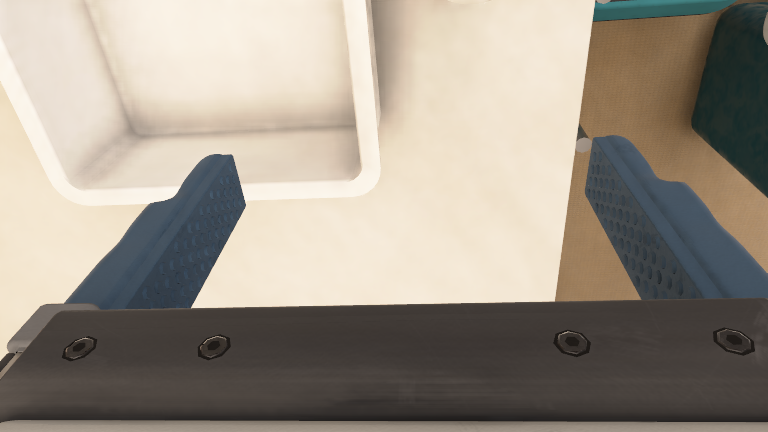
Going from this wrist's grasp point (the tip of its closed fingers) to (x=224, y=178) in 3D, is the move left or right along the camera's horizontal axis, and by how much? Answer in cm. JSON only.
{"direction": "left", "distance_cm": 5.6}

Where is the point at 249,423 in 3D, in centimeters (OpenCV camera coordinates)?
(-1.7, 2.6, 6.3)

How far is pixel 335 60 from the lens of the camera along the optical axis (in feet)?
1.770

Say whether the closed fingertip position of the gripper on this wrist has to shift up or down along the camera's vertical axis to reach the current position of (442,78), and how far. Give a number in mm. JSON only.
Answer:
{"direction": "up", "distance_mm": 135}

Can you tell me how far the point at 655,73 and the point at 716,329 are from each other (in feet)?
5.157

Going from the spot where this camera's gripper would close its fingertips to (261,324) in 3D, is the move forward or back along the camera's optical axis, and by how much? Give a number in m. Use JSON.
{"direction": "back", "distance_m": 0.086}

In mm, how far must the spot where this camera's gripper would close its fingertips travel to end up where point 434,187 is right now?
465

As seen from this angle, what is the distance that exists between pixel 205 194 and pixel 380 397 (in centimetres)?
9.7

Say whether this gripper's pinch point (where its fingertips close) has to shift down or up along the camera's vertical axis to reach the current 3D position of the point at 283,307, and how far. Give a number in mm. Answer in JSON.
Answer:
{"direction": "down", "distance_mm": 28}

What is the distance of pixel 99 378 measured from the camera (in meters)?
0.071

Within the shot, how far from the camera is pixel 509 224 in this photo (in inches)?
25.42

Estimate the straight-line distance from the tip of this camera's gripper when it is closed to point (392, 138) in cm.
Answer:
43.6

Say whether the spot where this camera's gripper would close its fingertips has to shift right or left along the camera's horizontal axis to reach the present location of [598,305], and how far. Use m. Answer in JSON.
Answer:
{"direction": "right", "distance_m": 0.024}

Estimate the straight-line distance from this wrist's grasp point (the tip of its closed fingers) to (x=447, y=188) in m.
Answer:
0.466

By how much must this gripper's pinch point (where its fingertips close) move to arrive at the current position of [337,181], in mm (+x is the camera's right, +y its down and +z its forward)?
(-51, -18, 305)

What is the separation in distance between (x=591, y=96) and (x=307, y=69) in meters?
1.150

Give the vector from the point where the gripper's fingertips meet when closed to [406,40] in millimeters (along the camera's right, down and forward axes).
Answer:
(16, -169, 368)

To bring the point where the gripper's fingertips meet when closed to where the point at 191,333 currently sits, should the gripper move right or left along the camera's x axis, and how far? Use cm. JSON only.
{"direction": "left", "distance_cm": 3.7}

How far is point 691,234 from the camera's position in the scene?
0.107 metres

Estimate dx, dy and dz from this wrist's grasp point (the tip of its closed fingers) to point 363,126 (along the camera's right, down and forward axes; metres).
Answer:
(-0.025, -0.063, 0.273)
